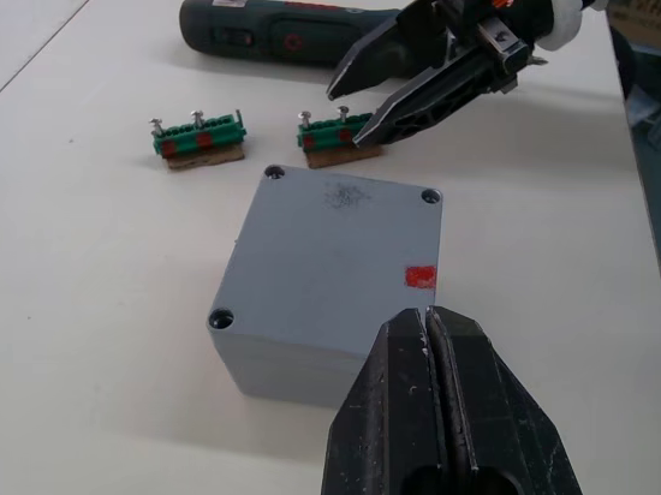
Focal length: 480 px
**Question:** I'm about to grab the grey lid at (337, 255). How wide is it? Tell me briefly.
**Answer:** The grey lid at (337, 255) has a width of 6.9 centimeters.

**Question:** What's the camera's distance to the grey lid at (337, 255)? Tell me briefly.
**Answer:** Looking through the camera, the grey lid at (337, 255) is about 16.5 centimeters away.

